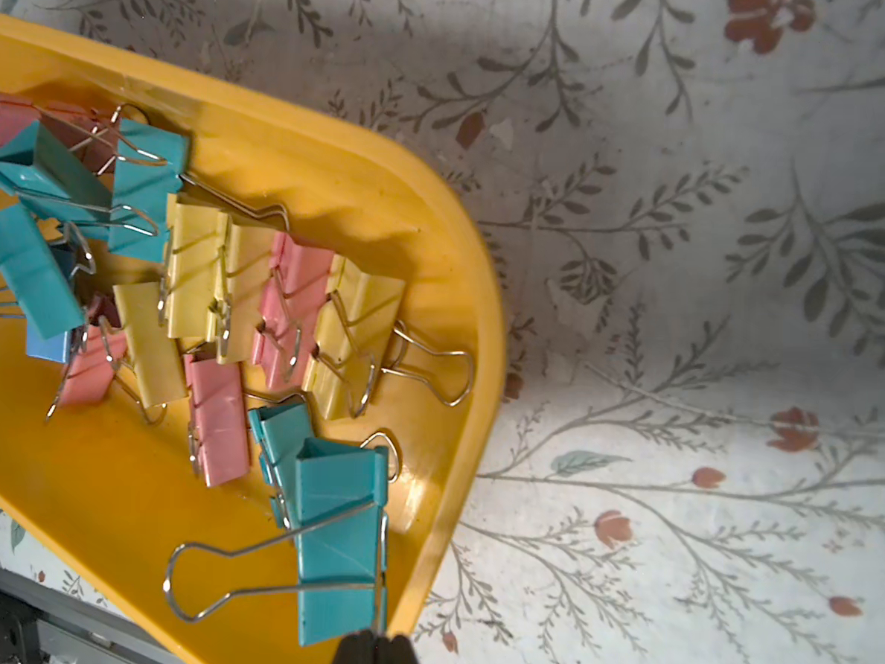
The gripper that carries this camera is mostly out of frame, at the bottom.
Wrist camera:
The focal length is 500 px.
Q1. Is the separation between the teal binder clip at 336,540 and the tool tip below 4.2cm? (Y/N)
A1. N

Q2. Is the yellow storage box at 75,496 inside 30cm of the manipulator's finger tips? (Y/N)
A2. Y

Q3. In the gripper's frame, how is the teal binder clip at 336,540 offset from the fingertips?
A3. 1.5cm left, 2.8cm down, 5.9cm forward

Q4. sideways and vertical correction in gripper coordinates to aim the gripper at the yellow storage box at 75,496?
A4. 12.8cm left, 4.7cm down

